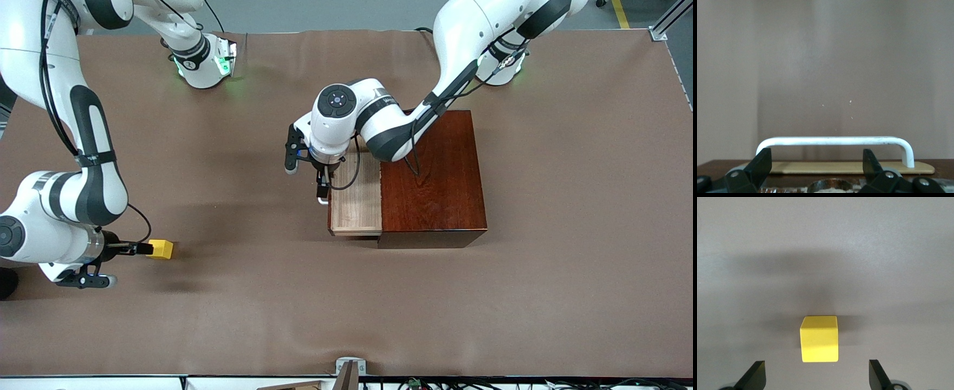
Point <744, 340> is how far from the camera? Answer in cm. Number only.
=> 28.6
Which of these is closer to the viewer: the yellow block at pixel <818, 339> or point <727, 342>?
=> yellow block at pixel <818, 339>
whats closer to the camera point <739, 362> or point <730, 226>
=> point <730, 226>
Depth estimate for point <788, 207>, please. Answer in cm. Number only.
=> 24.1
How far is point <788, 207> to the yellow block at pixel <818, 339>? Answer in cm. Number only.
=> 18.1
